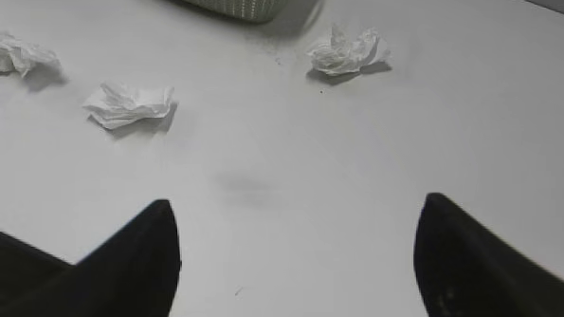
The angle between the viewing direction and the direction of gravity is 35°.
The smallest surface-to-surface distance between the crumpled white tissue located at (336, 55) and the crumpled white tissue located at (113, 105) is 13.6 centimetres.
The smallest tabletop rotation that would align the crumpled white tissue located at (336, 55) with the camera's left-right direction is 28°.
